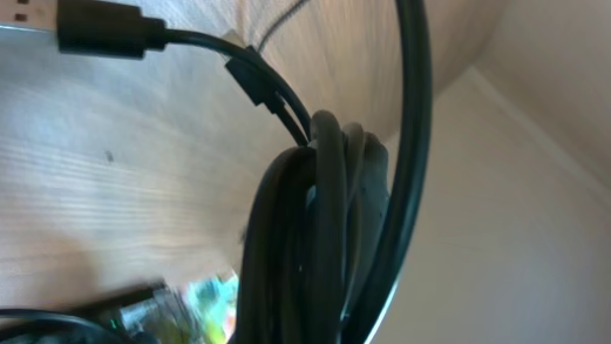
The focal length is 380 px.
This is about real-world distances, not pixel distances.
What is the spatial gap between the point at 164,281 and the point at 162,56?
0.469m

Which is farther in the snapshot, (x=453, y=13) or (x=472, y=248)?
(x=472, y=248)

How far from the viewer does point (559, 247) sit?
831mm

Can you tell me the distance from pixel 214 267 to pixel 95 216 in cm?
47.6

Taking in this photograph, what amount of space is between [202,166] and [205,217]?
0.144m

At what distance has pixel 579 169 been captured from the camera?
0.851 m

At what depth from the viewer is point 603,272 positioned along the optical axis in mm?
806

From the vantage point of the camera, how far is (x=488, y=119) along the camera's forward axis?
913 millimetres

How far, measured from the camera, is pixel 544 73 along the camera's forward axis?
0.744m

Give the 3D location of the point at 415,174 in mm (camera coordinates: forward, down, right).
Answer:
(81, 1, 23)

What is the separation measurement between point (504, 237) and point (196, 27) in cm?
84.5

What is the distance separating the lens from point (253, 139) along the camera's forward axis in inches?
15.43

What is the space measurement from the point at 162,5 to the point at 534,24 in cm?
68.6

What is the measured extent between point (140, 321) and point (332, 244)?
540 millimetres

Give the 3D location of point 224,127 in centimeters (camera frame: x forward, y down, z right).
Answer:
(33.2, -3.9, -7.2)

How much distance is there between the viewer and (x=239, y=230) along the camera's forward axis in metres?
0.657

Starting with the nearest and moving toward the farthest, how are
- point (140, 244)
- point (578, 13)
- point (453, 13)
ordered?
point (140, 244) < point (453, 13) < point (578, 13)

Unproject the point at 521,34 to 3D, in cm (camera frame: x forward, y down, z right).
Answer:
(71.3, -25.1, 39.4)

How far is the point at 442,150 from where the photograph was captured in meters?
0.916

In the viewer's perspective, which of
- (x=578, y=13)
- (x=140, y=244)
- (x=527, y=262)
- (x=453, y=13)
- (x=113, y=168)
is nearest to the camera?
(x=113, y=168)

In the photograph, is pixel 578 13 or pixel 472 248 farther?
pixel 472 248

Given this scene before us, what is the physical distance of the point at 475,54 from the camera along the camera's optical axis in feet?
2.691

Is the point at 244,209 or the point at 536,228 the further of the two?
the point at 536,228
